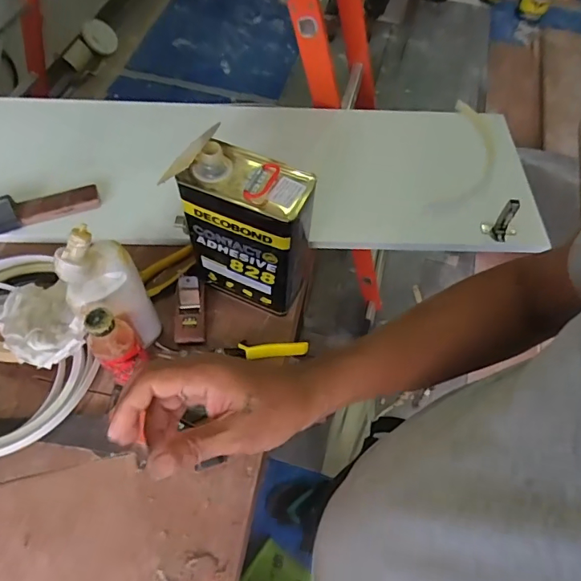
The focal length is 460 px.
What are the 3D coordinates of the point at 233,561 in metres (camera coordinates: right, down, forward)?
(-0.072, 0.344, 0.587)

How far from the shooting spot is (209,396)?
32.3 centimetres

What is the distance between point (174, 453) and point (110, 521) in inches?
2.60

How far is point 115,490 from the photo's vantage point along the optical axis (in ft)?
1.034

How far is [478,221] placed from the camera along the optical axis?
2.823 feet

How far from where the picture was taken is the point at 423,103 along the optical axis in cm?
220.7

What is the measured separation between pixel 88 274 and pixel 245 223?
0.193m

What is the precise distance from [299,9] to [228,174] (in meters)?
0.451

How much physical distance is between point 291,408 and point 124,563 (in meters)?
0.147

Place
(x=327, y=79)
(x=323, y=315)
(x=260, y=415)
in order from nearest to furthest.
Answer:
(x=260, y=415) < (x=327, y=79) < (x=323, y=315)

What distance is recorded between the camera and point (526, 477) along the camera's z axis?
0.231 meters

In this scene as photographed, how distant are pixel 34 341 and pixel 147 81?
2.021m

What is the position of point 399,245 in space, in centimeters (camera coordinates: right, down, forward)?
(19.5, -8.0, 82.8)

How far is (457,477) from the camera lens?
275 mm

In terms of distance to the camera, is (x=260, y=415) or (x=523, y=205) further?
(x=523, y=205)

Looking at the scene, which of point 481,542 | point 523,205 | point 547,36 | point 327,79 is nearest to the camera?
point 481,542

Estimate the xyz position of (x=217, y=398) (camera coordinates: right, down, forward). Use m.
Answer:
(-0.051, 0.075, 0.324)

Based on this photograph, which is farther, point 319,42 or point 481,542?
point 319,42

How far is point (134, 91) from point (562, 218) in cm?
200.3

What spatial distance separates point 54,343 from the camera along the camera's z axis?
629 millimetres

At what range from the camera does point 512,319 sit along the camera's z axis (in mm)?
391

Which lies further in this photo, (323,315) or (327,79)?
(323,315)

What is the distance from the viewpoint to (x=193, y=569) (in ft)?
1.885
